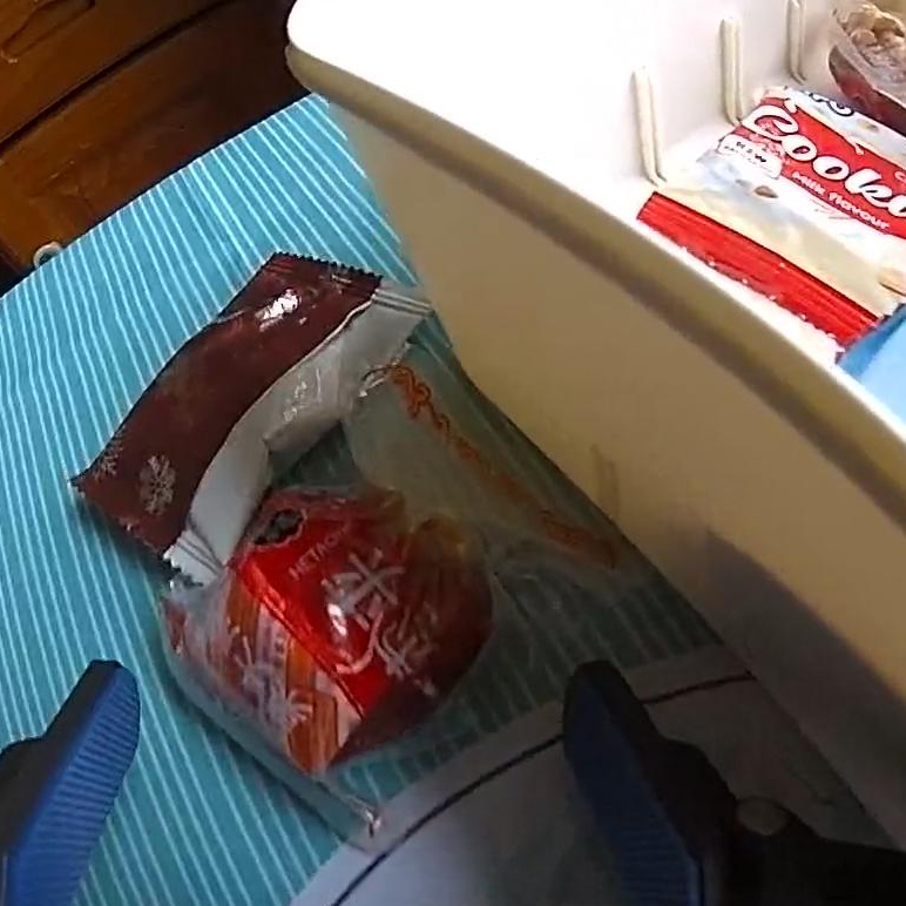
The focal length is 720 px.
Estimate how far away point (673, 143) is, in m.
0.161
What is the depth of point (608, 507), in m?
0.126
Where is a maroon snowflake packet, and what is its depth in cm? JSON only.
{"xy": [274, 373], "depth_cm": 15.8}
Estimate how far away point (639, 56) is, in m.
0.136
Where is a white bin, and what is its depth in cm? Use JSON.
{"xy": [475, 49], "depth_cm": 11.3}
